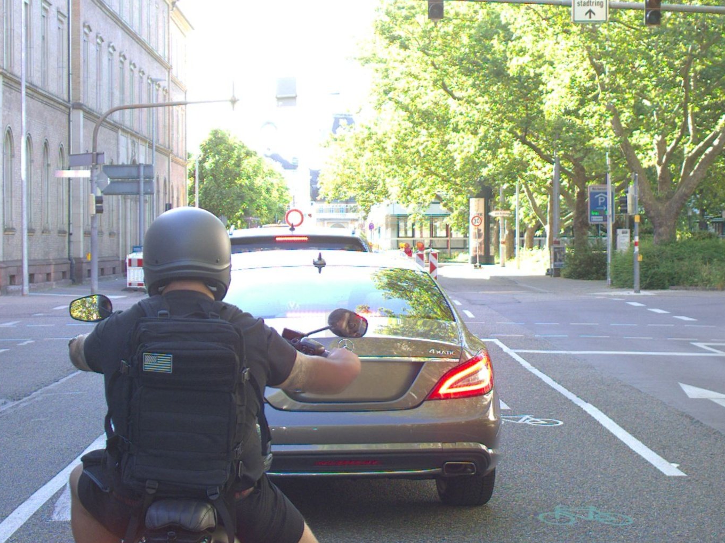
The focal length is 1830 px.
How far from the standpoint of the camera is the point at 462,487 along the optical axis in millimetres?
10137

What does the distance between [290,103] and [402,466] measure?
43.1 m

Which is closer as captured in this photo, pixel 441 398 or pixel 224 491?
pixel 224 491

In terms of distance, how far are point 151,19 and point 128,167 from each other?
44.4ft

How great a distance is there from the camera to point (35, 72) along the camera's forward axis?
51.4 metres

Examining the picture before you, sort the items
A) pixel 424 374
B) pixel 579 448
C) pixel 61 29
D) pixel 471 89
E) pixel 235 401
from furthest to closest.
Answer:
1. pixel 471 89
2. pixel 61 29
3. pixel 579 448
4. pixel 424 374
5. pixel 235 401

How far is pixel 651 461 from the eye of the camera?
492 inches

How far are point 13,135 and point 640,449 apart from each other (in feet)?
121

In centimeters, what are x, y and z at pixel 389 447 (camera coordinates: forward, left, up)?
(909, -13, -87)

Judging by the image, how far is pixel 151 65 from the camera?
7609cm

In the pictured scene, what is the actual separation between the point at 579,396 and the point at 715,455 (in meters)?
4.70

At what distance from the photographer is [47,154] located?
177 feet

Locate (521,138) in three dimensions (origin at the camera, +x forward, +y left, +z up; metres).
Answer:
(73.96, -6.44, 5.35)

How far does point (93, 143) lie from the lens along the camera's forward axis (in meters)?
60.7

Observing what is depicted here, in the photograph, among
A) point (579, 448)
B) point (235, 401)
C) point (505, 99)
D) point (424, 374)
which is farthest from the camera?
point (505, 99)

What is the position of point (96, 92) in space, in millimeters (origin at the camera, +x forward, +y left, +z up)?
(60693, 8845, 5910)

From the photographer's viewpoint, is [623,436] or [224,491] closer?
[224,491]

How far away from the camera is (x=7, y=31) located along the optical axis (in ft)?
158

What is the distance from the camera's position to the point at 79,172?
5195cm

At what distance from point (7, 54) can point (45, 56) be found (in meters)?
5.63

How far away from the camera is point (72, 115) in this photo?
57739 mm

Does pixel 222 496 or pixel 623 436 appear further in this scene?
pixel 623 436

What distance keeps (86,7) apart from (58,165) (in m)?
7.68
